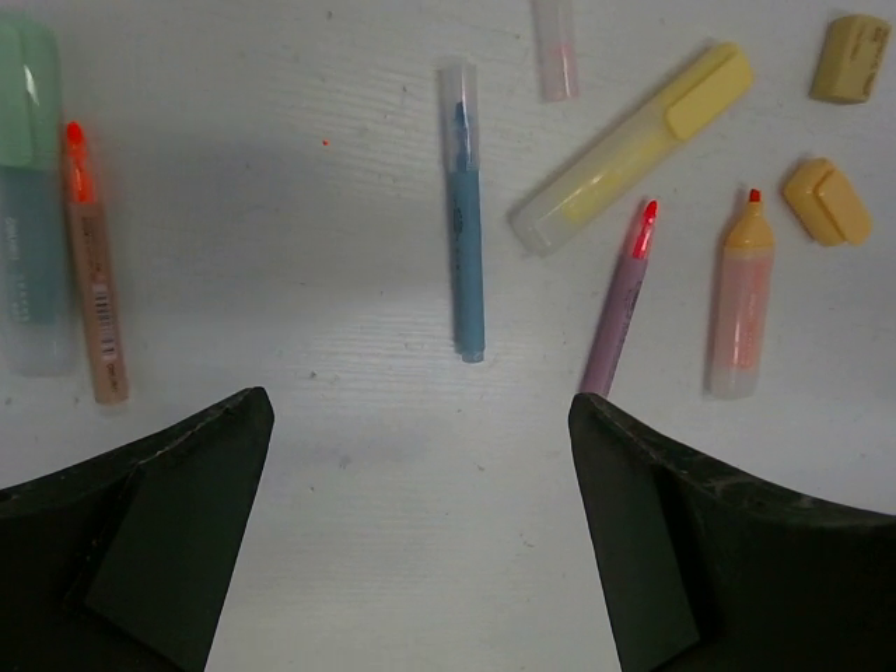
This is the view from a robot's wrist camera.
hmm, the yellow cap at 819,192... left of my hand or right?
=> Right
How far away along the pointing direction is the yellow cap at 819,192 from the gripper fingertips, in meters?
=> 0.130 m
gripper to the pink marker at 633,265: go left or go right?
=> Right
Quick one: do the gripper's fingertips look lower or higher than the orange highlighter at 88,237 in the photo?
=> Lower
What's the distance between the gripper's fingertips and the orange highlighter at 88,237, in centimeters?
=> 13.5 cm
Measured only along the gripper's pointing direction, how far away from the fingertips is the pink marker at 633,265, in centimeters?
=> 10.1 cm
